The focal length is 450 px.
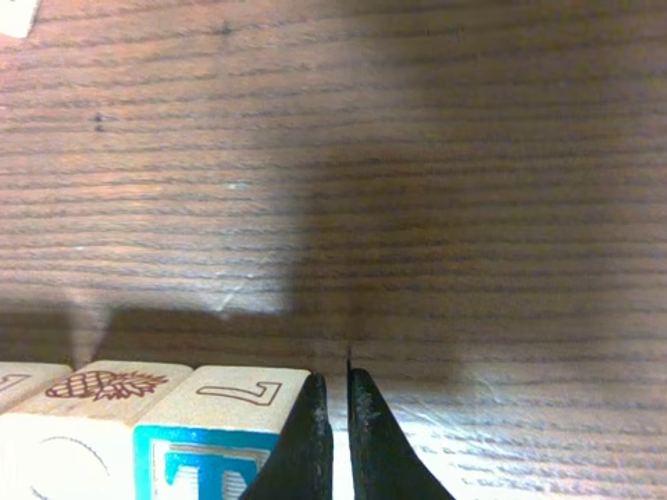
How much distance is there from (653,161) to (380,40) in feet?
0.207

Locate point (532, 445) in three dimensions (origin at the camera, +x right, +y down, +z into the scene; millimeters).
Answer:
(46, 45, 104)

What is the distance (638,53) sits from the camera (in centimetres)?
9.3

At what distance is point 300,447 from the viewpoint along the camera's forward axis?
0.066 meters

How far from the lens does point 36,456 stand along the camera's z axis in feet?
0.279

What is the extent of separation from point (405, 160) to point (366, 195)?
0.012 metres

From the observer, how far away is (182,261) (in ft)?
0.359

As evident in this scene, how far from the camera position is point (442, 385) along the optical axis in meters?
0.105

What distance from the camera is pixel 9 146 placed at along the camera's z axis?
11.2 centimetres

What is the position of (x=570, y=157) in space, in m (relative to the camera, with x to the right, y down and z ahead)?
(0.051, -0.020, 0.096)

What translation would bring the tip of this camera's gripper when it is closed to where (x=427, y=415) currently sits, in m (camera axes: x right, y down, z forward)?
(0.023, 0.004, 0.011)

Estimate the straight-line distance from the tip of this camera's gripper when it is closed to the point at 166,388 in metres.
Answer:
0.036

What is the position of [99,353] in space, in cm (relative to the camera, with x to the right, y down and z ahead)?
(-6.0, 2.7, 11.5)

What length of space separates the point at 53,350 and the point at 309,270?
0.236 feet

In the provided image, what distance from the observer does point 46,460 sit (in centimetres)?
8.5

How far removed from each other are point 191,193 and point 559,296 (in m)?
0.087

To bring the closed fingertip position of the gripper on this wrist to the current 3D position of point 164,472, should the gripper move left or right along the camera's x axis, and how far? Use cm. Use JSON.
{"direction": "left", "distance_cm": 3.0}

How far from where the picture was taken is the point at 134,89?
10.7 centimetres

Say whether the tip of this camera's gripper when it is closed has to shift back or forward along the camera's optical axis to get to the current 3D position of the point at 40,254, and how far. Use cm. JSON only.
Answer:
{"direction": "forward", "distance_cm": 1.9}

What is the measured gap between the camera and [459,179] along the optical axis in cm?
10.0

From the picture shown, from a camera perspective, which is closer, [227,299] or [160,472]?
[160,472]

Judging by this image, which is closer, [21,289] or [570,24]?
[570,24]

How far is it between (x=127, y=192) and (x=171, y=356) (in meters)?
0.042

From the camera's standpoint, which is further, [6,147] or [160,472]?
[6,147]

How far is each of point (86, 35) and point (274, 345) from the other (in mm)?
87
